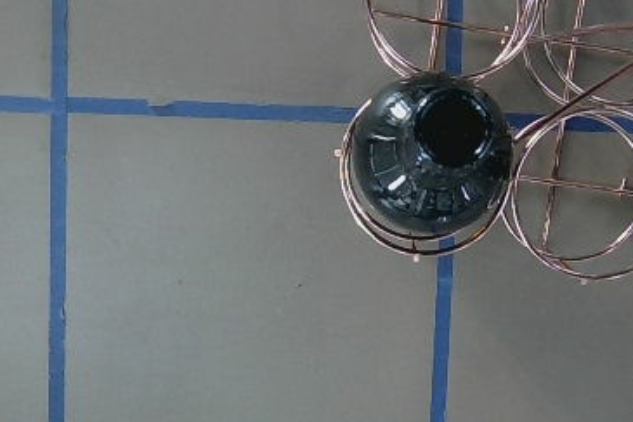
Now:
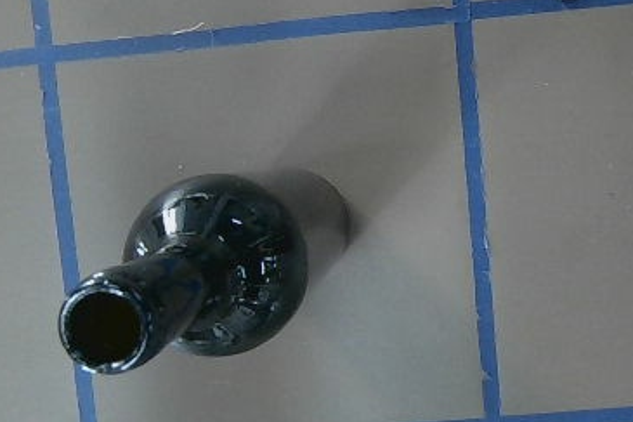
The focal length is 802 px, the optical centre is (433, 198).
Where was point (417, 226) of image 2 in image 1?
[0, 291]
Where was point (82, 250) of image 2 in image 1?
out of view
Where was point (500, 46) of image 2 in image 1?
[91, 139]
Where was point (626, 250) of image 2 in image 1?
[189, 334]
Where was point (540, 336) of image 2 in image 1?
[105, 401]
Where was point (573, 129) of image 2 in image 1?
[150, 221]
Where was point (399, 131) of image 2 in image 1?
out of view
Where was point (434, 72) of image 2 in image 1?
[28, 154]
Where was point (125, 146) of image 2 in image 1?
out of view
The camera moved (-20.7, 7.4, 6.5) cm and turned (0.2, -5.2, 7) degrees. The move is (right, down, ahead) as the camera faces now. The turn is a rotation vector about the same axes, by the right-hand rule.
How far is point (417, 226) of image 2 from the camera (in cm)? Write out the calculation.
Same point in image 1: (0, 291)
Lens distortion: small
Corrected for the turn = (0, 291) rotated by (-0.2, 5.2, -7) degrees = (103, 335)
Shift in x = 103 - 417 = -314 px
Pixels from centre = 103 - 433 = -330 px
Depth = (focal length * move right - pixels from centre * move ahead) / shift = (802 * (-20.7) - (-330) * 6.5) / (-314) = (-16601.4 - (-2145)) / (-314) = -14456.4 / (-314) = 46.0 cm
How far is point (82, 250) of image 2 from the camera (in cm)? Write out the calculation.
Same point in image 1: out of view, so can't triangulate
Depth ≈ 47.0 cm
